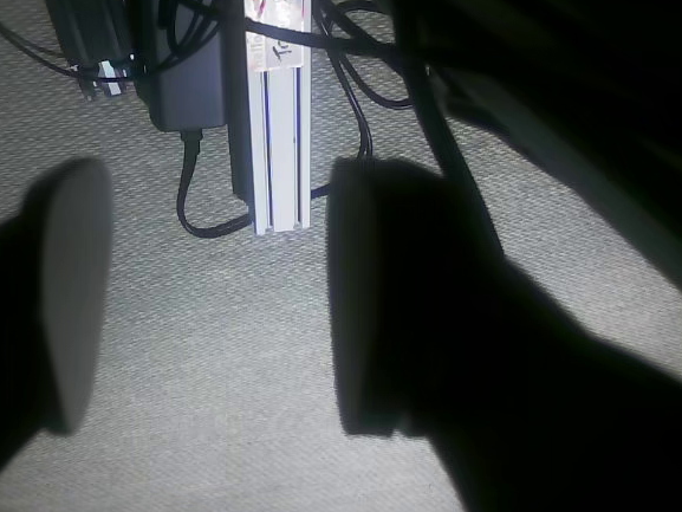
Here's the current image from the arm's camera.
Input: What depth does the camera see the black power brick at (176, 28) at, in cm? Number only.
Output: 52.3
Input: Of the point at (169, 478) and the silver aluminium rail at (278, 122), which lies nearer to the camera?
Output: silver aluminium rail at (278, 122)
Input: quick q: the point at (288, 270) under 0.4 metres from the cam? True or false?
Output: false
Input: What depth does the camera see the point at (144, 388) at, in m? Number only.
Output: 0.897
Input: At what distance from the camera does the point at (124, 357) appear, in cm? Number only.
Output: 84.8
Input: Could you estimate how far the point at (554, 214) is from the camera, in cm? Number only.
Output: 92.0
